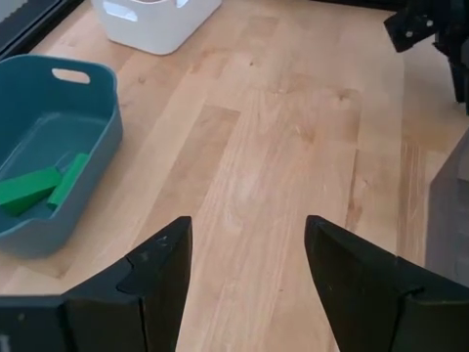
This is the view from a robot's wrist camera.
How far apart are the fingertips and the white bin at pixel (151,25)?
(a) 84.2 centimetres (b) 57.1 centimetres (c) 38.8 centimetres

(c)

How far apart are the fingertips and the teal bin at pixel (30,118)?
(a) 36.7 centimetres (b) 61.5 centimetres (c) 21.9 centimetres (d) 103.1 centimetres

(a)

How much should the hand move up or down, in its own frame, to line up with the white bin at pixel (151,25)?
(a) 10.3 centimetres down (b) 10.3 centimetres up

(b)

